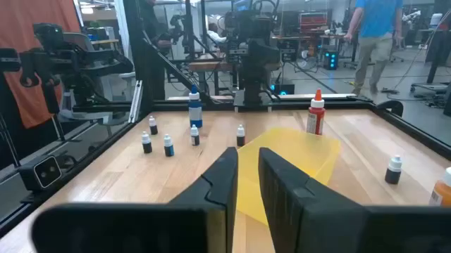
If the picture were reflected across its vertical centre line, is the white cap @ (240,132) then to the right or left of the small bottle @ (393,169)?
Right

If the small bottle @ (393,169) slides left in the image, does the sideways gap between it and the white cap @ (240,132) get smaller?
Yes

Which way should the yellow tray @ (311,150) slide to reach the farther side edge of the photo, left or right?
Left

